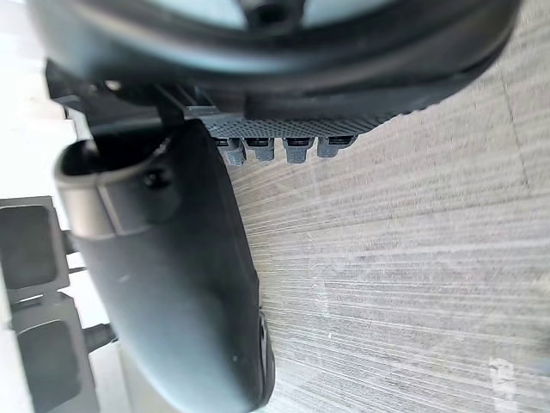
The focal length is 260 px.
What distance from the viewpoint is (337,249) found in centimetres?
72.0

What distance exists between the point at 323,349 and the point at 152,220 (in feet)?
2.982

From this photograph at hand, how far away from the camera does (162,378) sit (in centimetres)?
6.4

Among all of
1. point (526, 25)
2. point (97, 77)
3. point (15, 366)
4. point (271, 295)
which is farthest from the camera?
point (271, 295)

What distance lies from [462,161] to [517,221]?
0.137 meters

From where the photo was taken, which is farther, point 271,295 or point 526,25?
point 271,295

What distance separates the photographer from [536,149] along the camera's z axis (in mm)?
409

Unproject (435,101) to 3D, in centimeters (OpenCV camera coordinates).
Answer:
(3.9, -2.8, 6.5)

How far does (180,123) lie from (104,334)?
1.070m

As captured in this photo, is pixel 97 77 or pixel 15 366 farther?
pixel 15 366

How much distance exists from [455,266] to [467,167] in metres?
0.199

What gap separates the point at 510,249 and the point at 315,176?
442mm

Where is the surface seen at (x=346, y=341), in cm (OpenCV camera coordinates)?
(19.9, 38.1, 75.7)

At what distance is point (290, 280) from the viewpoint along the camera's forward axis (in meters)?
0.879

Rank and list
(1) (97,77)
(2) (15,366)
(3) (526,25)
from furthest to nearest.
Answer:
(2) (15,366) → (3) (526,25) → (1) (97,77)

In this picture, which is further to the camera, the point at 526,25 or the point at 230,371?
the point at 526,25

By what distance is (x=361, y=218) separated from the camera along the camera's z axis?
649mm

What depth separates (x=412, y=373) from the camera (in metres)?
0.629

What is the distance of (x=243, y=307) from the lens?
0.210ft

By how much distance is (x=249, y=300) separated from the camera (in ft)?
0.218

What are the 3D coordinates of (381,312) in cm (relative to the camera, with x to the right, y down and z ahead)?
(26.3, 26.0, 66.0)

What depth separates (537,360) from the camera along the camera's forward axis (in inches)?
18.03

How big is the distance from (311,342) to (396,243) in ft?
1.548
